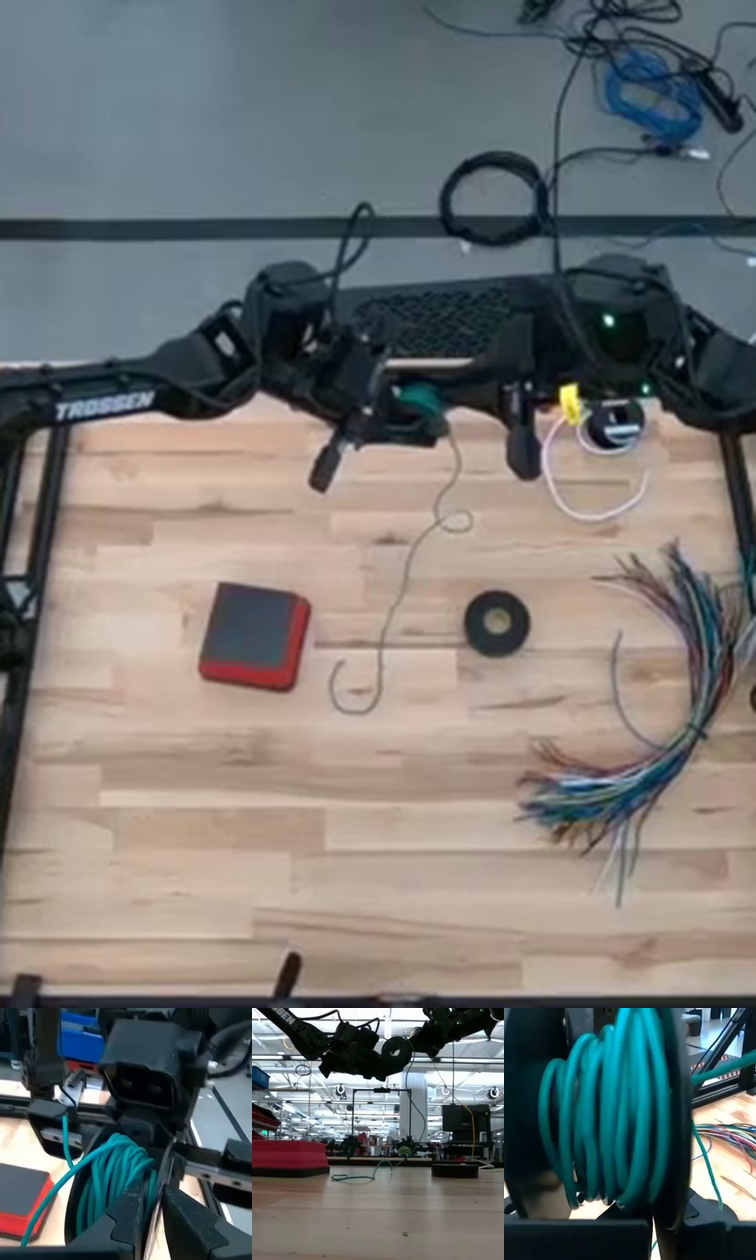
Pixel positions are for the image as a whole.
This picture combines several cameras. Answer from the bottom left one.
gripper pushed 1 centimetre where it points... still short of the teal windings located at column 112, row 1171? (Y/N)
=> Y
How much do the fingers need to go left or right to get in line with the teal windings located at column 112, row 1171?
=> left 19 millimetres
